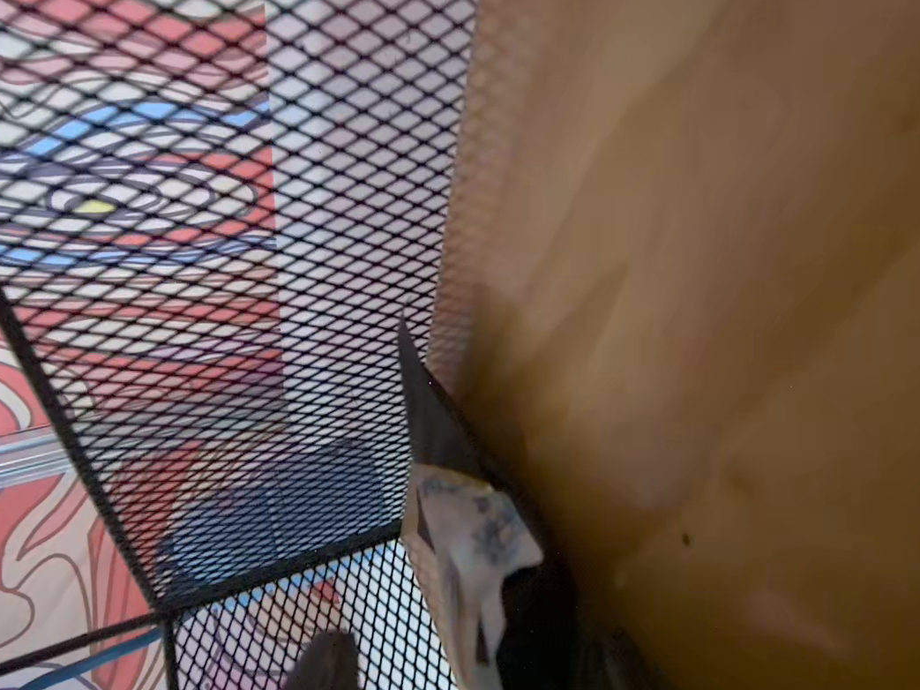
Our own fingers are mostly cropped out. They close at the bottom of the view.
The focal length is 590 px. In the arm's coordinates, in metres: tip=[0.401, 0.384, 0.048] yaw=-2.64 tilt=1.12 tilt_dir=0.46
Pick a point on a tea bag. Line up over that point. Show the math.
Tea bag: at (472, 561)
Where the gripper would land: (492, 668)
Offset right in the picture ≈ -0.009 m
Offset up in the picture ≈ 0.013 m
Picture right, in the arm's axes = (cos(yaw), sin(yaw)) = (cos(-2.64), sin(-2.64)) = (-0.877, -0.481)
Picture up, in the arm's axes = (-sin(yaw), cos(yaw)) = (0.481, -0.877)
Move = offset right * picture right + offset up * picture up = -0.009 * (-0.877, -0.481) + 0.013 * (0.481, -0.877) = (0.014, -0.007) m
Goal = tip + move = (0.401, 0.384) + (0.014, -0.007) = (0.415, 0.377) m
Length of the move = sqrt(0.014^2 + (-0.007)^2) = 0.016 m
Lined up before moving (within 0.02 m)? 0.016 < 0.02, so yes
